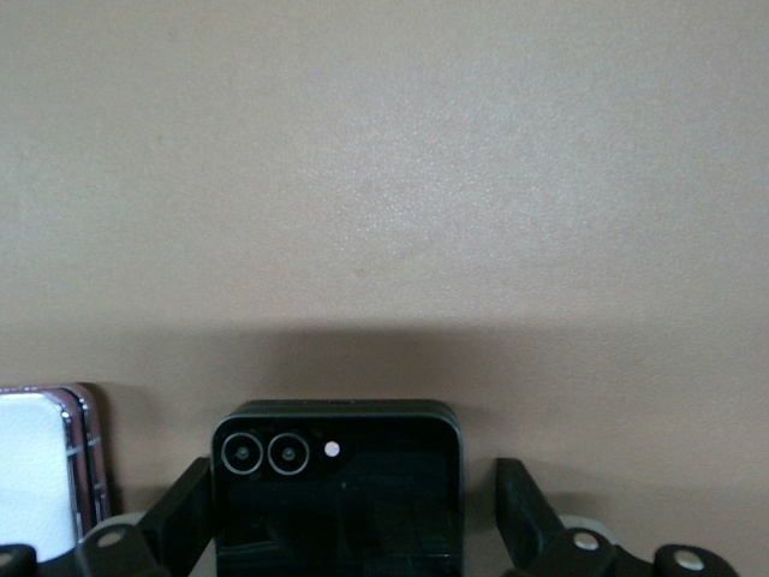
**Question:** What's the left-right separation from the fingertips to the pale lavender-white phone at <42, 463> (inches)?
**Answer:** left: 3.5 inches

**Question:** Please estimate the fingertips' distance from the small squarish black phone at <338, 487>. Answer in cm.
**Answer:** 4.1 centimeters

